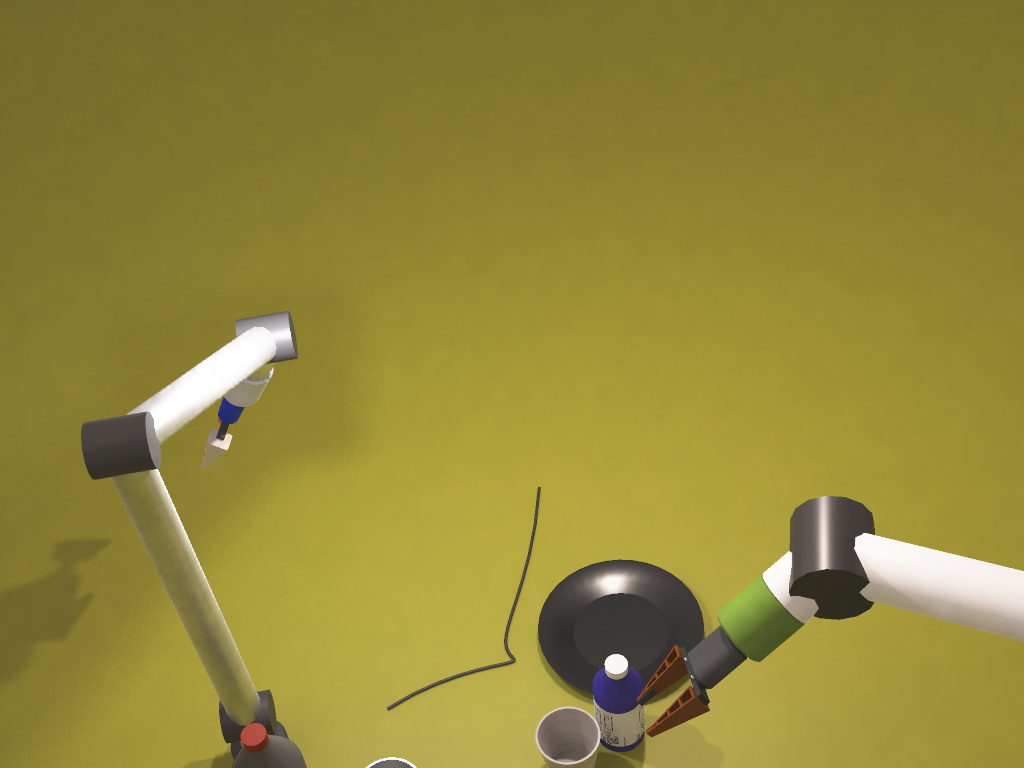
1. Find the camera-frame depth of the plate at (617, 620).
about 212 centimetres
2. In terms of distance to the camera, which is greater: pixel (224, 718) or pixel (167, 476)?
pixel (167, 476)
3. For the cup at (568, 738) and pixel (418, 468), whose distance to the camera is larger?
pixel (418, 468)
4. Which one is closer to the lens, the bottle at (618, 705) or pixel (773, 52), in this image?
the bottle at (618, 705)
